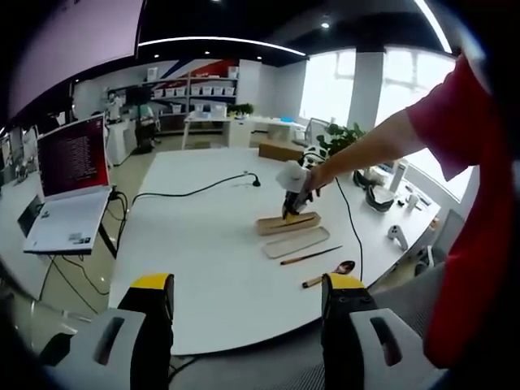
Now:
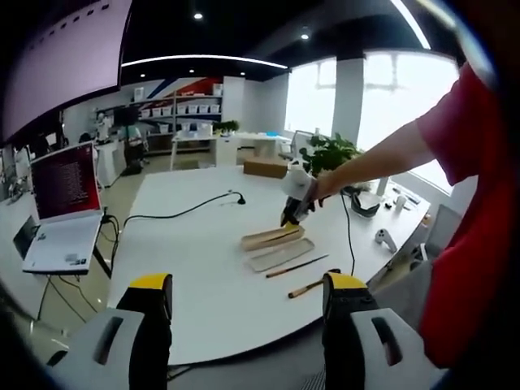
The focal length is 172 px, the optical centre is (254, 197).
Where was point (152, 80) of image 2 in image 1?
[166, 60]
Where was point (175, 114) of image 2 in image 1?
[188, 95]
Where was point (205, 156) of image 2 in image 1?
[218, 138]
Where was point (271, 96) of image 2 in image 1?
[288, 82]
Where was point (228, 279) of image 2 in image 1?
[240, 265]
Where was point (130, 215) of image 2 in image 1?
[139, 193]
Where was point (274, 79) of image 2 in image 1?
[291, 65]
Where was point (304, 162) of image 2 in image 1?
[321, 150]
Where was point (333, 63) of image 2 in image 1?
[352, 55]
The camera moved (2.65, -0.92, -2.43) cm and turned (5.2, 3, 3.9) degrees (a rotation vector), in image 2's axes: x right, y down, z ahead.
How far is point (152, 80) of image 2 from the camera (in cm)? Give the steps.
In image 1: (166, 60)
Lens distortion: too large to triangulate
Depth by eye ≈ 419.5 cm
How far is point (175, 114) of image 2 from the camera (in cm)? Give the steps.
In image 1: (188, 95)
Lens distortion: too large to triangulate
Depth by eye ≈ 481.5 cm
